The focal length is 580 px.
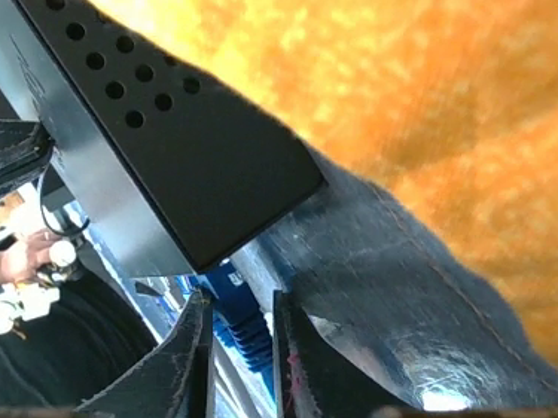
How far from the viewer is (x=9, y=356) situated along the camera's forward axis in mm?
996

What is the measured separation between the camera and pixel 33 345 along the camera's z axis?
1.014 metres

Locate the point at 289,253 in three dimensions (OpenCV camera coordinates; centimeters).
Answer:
(0.2, 1.0, 12.8)

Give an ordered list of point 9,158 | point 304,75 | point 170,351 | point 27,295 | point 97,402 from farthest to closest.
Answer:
point 27,295 → point 9,158 → point 170,351 → point 97,402 → point 304,75

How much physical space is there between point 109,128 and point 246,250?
8.2cm

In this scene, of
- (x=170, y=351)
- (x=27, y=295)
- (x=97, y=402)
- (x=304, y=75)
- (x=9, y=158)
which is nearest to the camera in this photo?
(x=304, y=75)

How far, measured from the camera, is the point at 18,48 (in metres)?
0.107

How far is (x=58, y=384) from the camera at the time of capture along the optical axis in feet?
3.244

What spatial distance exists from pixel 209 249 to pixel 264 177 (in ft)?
0.043

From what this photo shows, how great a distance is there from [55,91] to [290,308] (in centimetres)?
6.4

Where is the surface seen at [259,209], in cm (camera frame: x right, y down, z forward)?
(-0.3, 0.0, 8.3)

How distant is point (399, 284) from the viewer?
3.57 inches

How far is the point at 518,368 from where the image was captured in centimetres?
7.6

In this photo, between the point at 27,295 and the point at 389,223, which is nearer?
the point at 389,223

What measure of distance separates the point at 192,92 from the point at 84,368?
3.375 ft

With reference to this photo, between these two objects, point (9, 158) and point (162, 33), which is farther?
point (9, 158)

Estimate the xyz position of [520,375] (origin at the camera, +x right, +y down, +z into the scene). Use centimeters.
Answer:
(3.1, 2.2, 7.6)

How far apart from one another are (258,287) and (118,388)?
87 mm

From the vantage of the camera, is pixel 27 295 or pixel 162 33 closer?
pixel 162 33

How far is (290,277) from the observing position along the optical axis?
0.451 feet

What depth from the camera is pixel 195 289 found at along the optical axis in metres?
0.145

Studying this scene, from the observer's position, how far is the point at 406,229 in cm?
7.9

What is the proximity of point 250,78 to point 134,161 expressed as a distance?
1.64 inches
